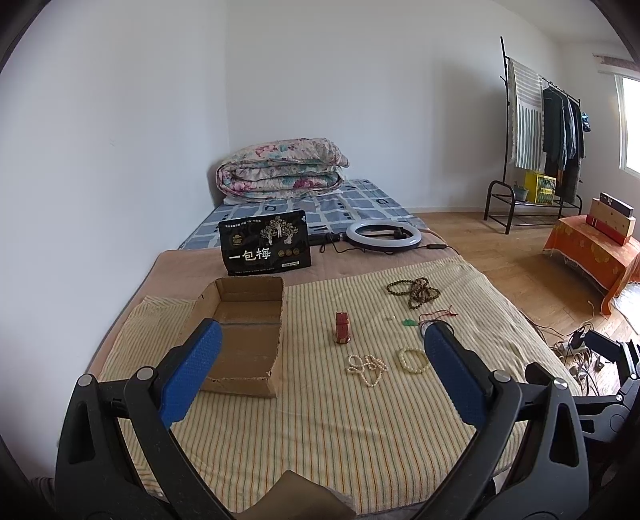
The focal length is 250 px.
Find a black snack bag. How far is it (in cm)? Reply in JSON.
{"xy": [261, 244], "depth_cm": 63.8}
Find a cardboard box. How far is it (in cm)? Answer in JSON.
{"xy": [247, 306], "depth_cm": 51.7}
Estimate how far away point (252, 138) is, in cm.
161.5
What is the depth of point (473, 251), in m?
1.366
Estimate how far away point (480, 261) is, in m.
1.248
